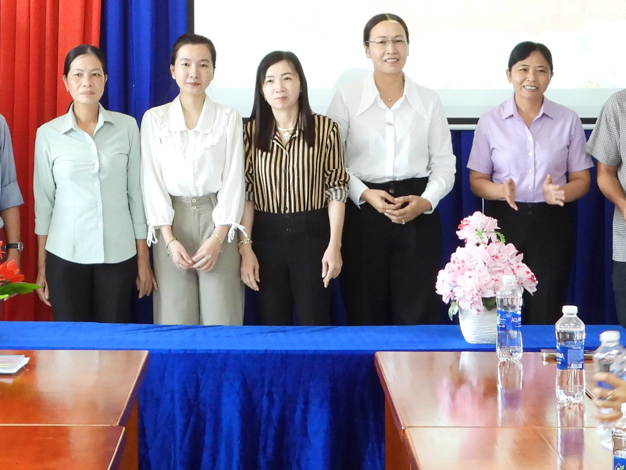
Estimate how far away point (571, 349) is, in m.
5.090
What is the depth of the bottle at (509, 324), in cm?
581.0
